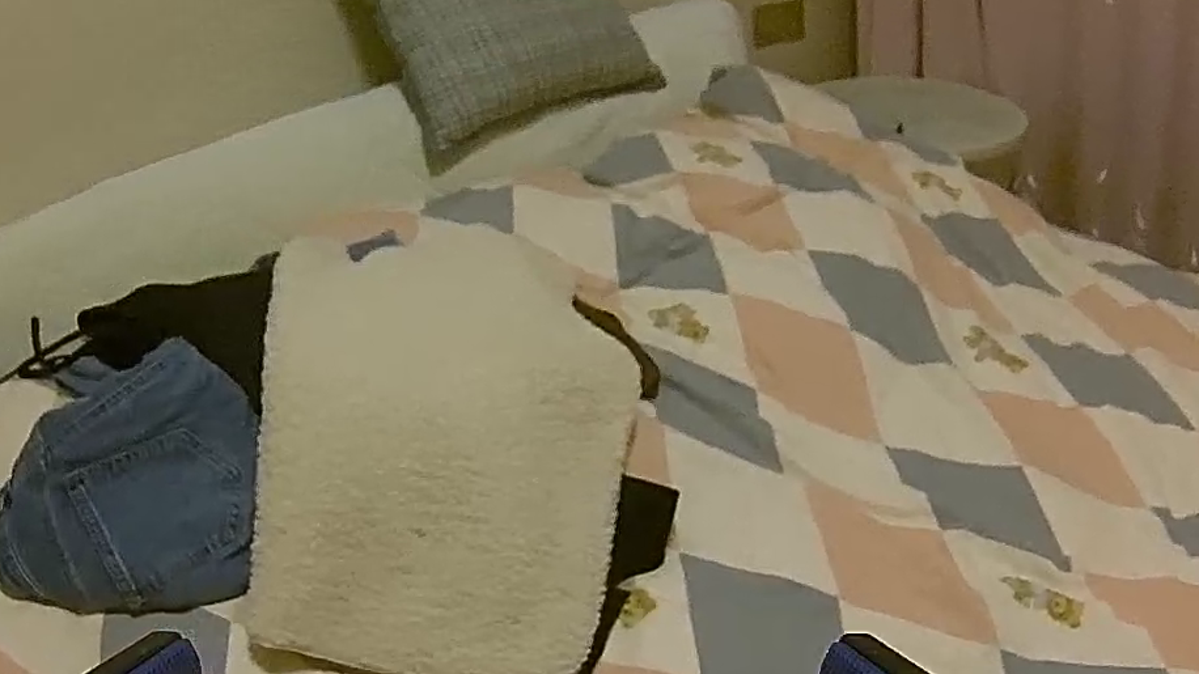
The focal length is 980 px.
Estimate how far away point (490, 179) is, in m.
1.308
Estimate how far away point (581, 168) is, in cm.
136.3
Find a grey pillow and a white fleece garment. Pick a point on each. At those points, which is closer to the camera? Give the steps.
Grey pillow: at (500, 22), depth ≈ 126.3 cm
White fleece garment: at (443, 429), depth ≈ 72.0 cm
Compare the depths: 72.0 < 126.3
Closer: white fleece garment
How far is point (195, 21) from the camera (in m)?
1.201
